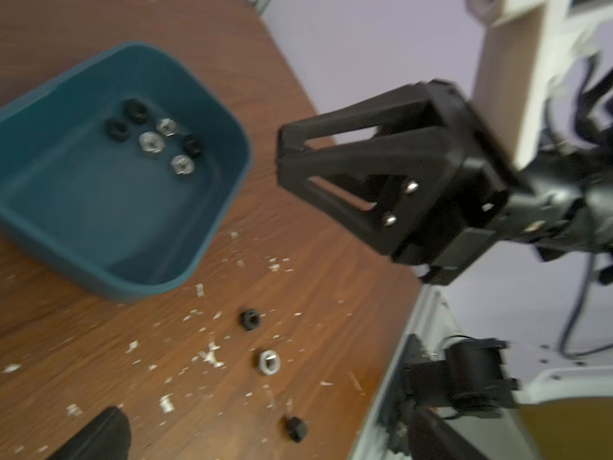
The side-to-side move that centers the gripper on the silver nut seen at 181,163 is 10 centimetres to the left.
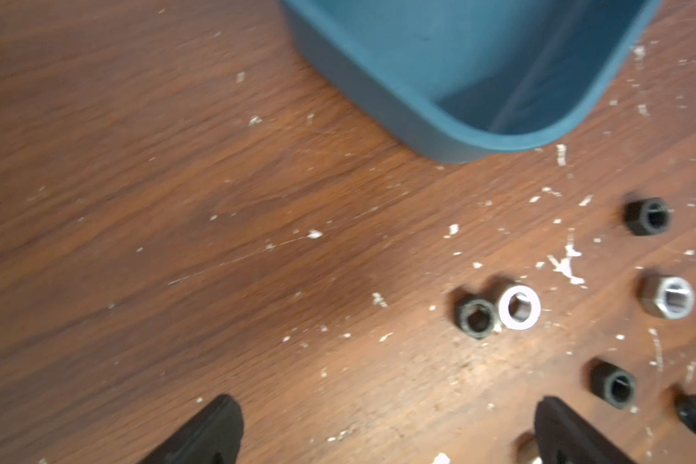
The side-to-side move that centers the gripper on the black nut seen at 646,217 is 16 centimetres to the right.
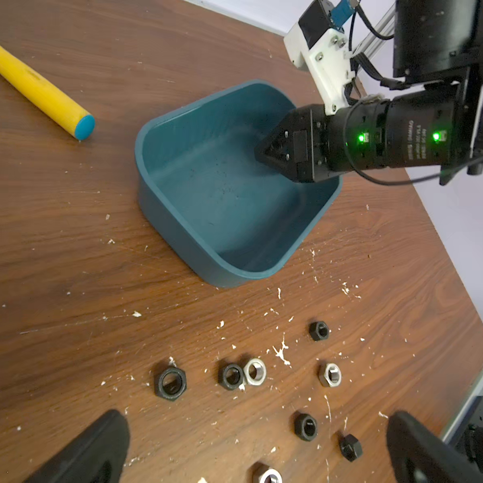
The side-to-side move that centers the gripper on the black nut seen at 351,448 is 10 centimetres to the right.
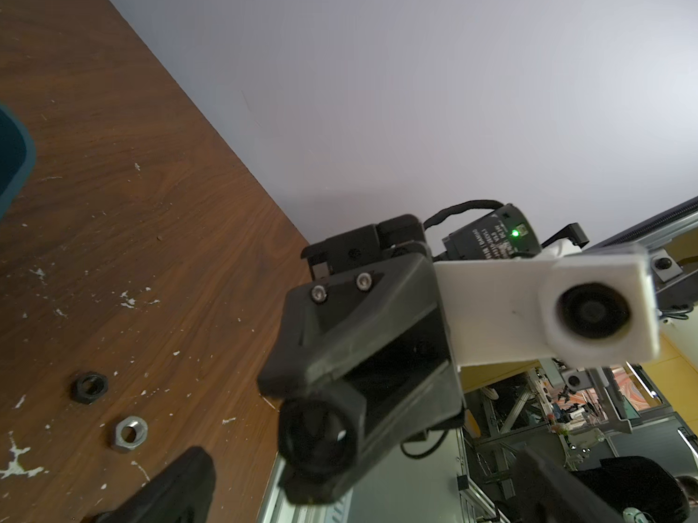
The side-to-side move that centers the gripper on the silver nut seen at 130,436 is 19 centimetres to the left.
